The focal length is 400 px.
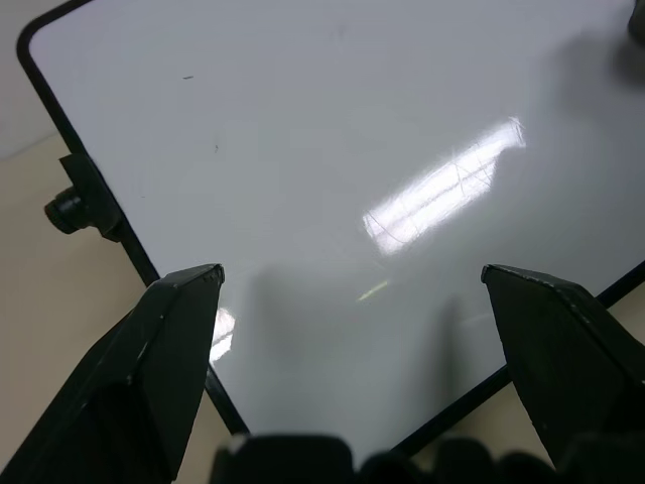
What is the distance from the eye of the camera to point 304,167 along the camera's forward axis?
13.4 cm

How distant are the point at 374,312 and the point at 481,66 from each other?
9.6 centimetres

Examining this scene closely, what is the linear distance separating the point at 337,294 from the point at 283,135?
0.058 metres

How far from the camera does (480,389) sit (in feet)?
0.378

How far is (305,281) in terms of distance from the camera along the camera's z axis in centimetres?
12.5

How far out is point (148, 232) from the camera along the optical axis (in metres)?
0.131

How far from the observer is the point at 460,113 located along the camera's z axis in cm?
13.6

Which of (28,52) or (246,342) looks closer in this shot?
(246,342)

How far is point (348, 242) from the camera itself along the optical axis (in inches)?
5.04

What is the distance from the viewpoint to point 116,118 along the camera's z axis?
141 millimetres

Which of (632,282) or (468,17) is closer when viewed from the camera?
(632,282)

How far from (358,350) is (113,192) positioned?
0.318 feet

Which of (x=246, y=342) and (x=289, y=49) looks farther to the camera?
(x=289, y=49)

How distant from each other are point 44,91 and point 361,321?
0.141m

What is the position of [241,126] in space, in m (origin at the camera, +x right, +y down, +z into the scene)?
(-0.027, -0.042, 0.138)

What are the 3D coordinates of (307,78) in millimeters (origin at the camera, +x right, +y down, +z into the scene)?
(-4, -60, 142)

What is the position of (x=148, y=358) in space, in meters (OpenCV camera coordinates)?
(-0.027, 0.018, 0.063)

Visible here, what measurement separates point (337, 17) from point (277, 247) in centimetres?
9.1

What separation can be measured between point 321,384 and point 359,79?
105 millimetres

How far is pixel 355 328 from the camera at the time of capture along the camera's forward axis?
0.397ft

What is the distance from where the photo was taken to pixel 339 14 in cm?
14.8
